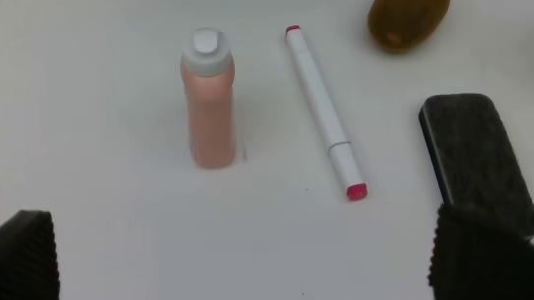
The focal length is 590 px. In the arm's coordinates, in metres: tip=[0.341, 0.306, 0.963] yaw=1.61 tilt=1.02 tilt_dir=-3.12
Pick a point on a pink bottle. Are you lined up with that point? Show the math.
Pink bottle: at (207, 102)
Spot straight below the gripper: below the image
Offset right in the image ≈ -0.008 m
Offset up in the image ≈ 0.154 m
Image right, in the arm's axes = (cos(yaw), sin(yaw)) = (cos(1.61), sin(1.61)) = (-0.039, 0.999)
Image up, in the arm's axes = (-sin(yaw), cos(yaw)) = (-0.999, -0.039)
Move = offset right × image right + offset up × image up = -0.008 × (-0.039, 0.999) + 0.154 × (-0.999, -0.039) = (-0.154, -0.014) m
New position = tip + move = (0.341, 0.306) + (-0.154, -0.014) = (0.187, 0.292) m
Length of the move = √((-0.154)² + (-0.014)²) = 0.155 m
Lined up (within 0.02 m)? 0.155 ≥ 0.02, so no
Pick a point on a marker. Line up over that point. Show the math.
Marker: at (324, 107)
Spot straight below the gripper: below the image
Offset right in the image ≈ 0.080 m
Offset up in the image ≈ 0.193 m
Image right, in the arm's axes = (cos(yaw), sin(yaw)) = (cos(1.61), sin(1.61)) = (-0.039, 0.999)
Image up, in the arm's axes = (-sin(yaw), cos(yaw)) = (-0.999, -0.039)
Move = offset right × image right + offset up × image up = 0.080 × (-0.039, 0.999) + 0.193 × (-0.999, -0.039) = (-0.196, 0.072) m
New position = tip + move = (0.341, 0.306) + (-0.196, 0.072) = (0.145, 0.378) m
Length of the move = √((-0.196)² + 0.072²) = 0.209 m
Already lined up (within 0.02 m)? 0.209 ≥ 0.02, so no
